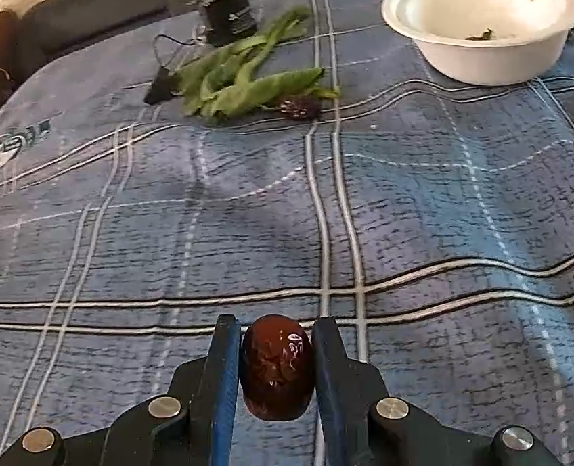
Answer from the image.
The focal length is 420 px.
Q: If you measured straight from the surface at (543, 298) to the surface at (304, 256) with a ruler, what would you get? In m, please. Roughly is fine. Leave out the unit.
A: 0.11
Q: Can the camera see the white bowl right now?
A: Yes
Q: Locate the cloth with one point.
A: (413, 226)
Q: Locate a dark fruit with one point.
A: (297, 105)
